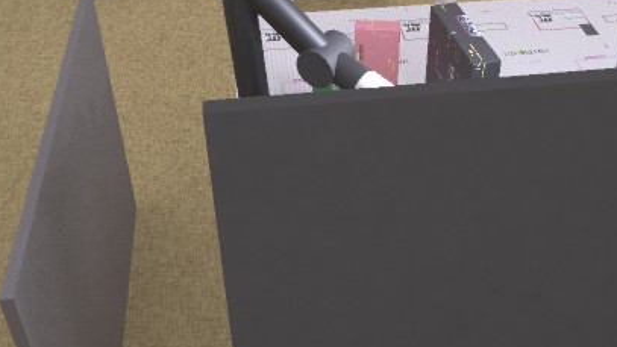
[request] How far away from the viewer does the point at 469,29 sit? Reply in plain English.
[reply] About 1.37m from the camera.
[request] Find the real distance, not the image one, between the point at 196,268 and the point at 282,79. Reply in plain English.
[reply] That's roughly 0.67m.
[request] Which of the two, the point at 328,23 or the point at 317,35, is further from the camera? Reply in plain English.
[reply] the point at 328,23
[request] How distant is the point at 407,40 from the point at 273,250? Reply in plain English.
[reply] Estimated: 1.16m.
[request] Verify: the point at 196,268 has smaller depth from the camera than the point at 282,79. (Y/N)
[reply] N.
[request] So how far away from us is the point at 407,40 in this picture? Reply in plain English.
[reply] Depth: 1.89m.
